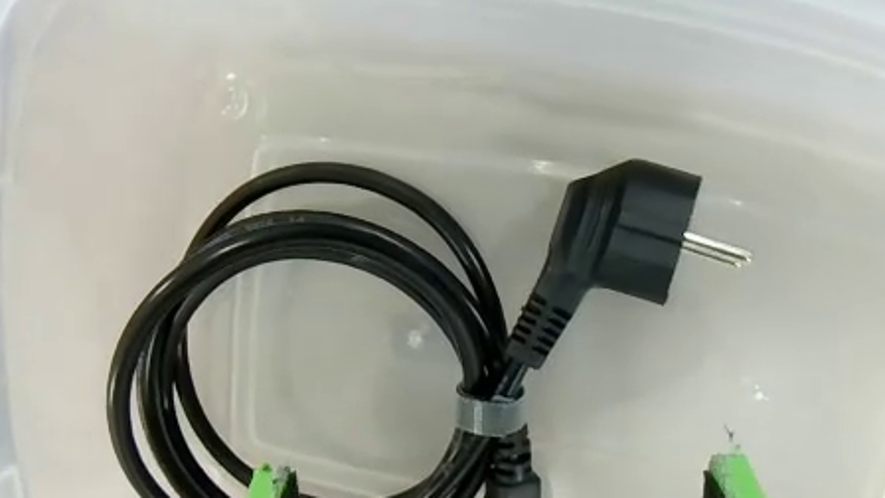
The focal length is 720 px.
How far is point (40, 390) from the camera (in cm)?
17.4
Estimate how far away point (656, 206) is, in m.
0.18
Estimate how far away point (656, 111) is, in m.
0.20
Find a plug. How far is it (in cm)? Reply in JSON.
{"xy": [621, 234], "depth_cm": 18.4}
